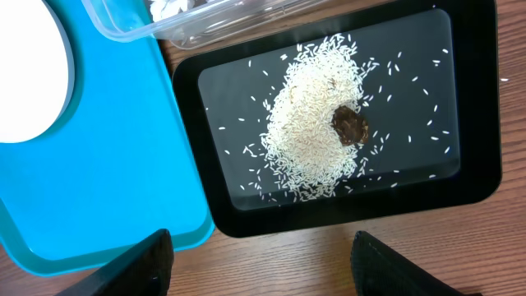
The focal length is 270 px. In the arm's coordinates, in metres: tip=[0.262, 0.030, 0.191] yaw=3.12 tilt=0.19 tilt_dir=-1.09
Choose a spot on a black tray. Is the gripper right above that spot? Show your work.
Black tray: pixel (466, 168)
Going straight down, the gripper lands at: (279, 132)
Offset right in the picture ≈ 0.190 m
Offset up in the picture ≈ -0.032 m
Picture right, in the arm's axes = (cos(yaw), sin(yaw)) = (cos(3.12), sin(3.12)) = (-1.000, 0.022)
Picture up, in the arm's axes = (-sin(yaw), cos(yaw)) = (-0.022, -1.000)
Move = offset right * picture right + offset up * picture up = 0.190 * (-1.000, 0.022) + (-0.032) * (-0.022, -1.000) = (-0.189, 0.036) m
New position = tip + move = (0.262, 0.030) + (-0.189, 0.036) = (0.073, 0.066) m
Distance to move = sqrt((-0.189)^2 + 0.036^2) = 0.192 m
Lined up (within 0.02 m)? 0.192 >= 0.02, so no
